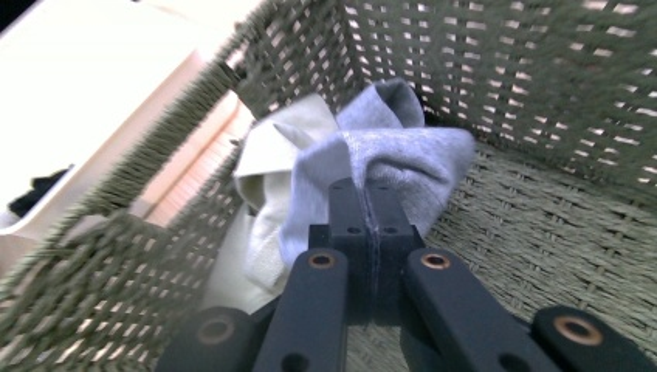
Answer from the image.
Using depth, how far is the grey sock at (388, 166) from the spot at pixel (205, 79), in centimetres?
9.6 centimetres
Using depth, how far is the spot at pixel (592, 126) from the spot at pixel (515, 121), in centimetres?
3.8 centimetres
Using depth, how far is the spot at pixel (516, 186) from the spot at pixel (44, 194), in centimetres?
32.0 centimetres
Using depth, how far is the spot at pixel (605, 62) from the spot at pixel (27, 289), in centimetres?
25.7 centimetres
